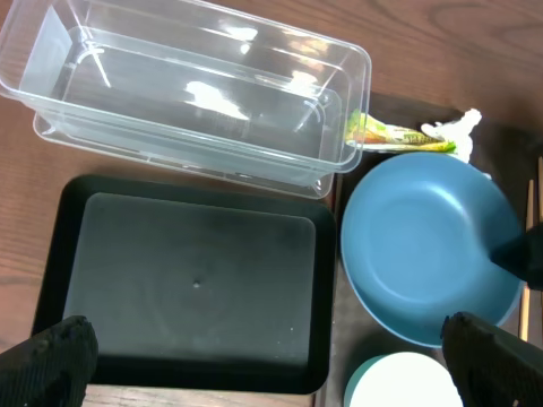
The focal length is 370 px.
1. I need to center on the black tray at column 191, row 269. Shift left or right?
left
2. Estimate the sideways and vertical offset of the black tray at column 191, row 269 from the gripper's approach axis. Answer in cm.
7.7 cm to the left, 15.8 cm down
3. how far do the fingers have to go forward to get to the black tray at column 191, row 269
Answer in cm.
approx. 24.3 cm
